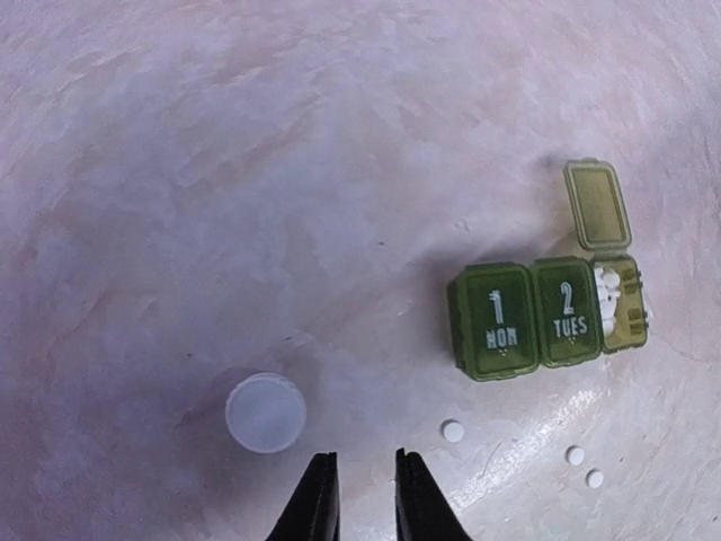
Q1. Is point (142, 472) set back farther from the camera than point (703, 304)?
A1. no

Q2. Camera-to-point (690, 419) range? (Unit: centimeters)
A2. 15.4 cm

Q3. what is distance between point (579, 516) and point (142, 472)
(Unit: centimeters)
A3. 19.8 cm

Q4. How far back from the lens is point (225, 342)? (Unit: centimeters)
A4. 15.0 cm

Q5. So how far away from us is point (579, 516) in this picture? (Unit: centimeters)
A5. 14.3 cm

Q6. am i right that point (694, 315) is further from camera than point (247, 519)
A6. yes

